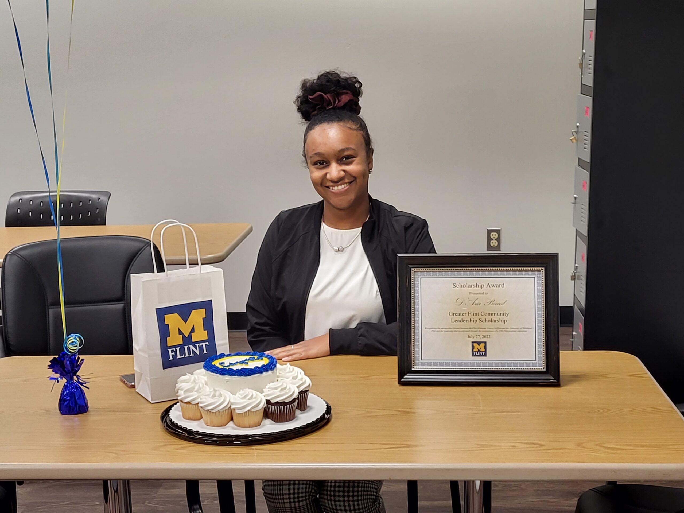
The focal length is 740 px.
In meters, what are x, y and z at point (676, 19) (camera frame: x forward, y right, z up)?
(2.65, 1.19, 0.84)

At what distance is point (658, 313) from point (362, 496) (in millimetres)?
1682

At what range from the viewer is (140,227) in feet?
11.4

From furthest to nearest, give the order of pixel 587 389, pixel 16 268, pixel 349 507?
pixel 16 268 → pixel 349 507 → pixel 587 389

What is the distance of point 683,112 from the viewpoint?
2.70m

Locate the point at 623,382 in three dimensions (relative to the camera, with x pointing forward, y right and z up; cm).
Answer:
(146, 55, -25)

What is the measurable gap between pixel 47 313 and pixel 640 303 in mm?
2125

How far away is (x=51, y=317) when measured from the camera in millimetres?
2059

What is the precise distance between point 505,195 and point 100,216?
2.36m

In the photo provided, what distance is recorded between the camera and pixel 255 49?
445 cm

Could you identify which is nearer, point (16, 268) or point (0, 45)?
point (16, 268)

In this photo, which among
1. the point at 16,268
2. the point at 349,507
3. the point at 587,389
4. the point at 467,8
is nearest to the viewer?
the point at 587,389

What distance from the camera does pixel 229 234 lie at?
3324mm

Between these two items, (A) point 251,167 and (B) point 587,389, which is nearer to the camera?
(B) point 587,389

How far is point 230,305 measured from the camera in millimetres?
4719

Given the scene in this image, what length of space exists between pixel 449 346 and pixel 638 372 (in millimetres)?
404

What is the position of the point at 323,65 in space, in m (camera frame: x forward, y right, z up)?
(4.48, -0.11, 1.15)

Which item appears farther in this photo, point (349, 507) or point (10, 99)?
point (10, 99)

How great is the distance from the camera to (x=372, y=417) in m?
1.29

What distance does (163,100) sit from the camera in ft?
14.8

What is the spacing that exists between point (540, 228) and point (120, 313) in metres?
3.06

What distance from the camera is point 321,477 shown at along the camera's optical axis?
1.12 metres

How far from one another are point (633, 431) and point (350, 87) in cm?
117
